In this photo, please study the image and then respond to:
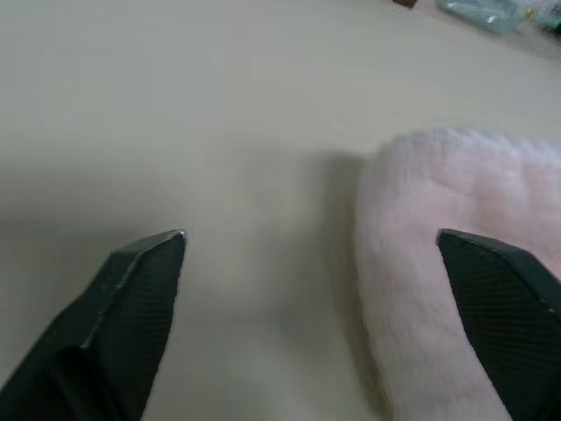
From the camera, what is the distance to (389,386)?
12.1 cm

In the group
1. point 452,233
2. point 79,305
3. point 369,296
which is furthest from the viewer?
point 369,296

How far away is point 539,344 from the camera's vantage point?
6.3 centimetres

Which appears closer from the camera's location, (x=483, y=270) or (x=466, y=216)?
(x=483, y=270)

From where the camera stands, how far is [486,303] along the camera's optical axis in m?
0.08

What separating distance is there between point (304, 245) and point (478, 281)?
7.8 cm

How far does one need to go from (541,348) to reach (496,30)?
633mm

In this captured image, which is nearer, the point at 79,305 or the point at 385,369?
the point at 79,305

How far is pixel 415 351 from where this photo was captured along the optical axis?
11.6 centimetres

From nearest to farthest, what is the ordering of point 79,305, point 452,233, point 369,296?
point 79,305
point 452,233
point 369,296

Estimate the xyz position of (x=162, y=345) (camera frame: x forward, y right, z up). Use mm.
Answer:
(80, -27, -31)

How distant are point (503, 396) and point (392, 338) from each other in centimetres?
5.0

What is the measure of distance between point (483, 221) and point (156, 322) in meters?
0.13

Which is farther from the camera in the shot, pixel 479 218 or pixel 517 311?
pixel 479 218

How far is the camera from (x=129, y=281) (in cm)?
6.7

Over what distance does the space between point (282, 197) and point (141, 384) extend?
109mm

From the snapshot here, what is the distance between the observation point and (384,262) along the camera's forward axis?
13.2 cm

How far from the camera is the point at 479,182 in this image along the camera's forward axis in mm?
142

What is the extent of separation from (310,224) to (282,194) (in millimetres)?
21

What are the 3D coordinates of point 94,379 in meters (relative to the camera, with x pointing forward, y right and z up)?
(0.058, -0.032, -0.029)

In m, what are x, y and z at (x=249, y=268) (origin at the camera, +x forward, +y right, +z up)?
(0.135, -0.012, -0.022)

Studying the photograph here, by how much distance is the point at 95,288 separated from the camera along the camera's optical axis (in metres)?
0.07

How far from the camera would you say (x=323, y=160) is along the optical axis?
19.2 cm
